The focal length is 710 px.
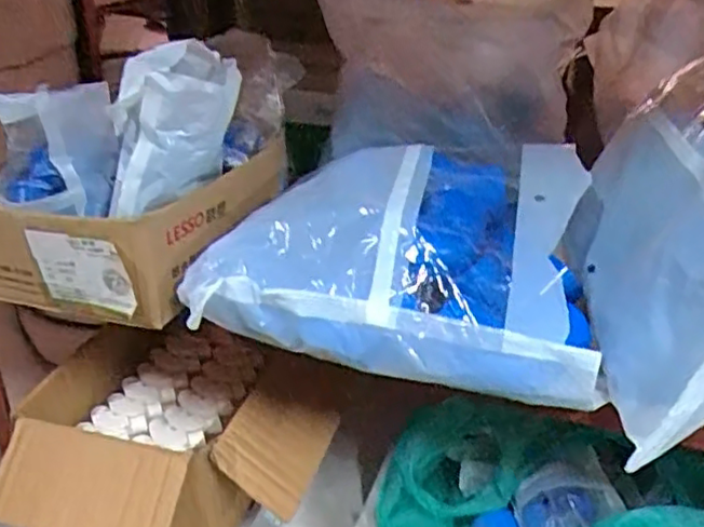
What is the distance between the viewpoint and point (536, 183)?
60.2 centimetres

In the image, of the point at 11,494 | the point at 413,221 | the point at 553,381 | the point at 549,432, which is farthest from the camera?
the point at 549,432

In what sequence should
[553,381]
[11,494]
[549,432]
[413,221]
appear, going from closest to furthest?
[553,381] → [413,221] → [11,494] → [549,432]

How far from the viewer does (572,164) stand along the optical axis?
60.7cm

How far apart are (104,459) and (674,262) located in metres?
0.541

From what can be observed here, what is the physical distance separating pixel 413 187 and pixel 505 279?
0.123 m

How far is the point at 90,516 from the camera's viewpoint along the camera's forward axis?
2.206 ft

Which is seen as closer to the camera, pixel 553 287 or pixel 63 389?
pixel 553 287

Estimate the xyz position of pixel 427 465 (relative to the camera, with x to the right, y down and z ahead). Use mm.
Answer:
(92, 249, 870)

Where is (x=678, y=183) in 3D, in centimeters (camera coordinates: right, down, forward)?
(24.2, -6.0, 52.5)

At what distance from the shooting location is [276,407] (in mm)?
814

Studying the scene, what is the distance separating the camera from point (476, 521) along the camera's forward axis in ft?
2.619

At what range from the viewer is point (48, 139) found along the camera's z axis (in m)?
0.529

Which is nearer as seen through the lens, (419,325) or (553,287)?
(419,325)

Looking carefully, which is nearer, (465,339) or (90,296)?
(465,339)

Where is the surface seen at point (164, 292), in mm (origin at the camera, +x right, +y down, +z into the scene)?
(-150, 23, 568)

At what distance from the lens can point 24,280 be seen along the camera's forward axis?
0.571 meters

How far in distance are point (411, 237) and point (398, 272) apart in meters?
0.033

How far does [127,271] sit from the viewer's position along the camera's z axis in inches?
21.37

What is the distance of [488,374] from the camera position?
510mm

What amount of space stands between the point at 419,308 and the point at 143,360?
544 mm

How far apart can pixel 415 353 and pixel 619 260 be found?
188mm

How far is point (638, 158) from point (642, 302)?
0.160m
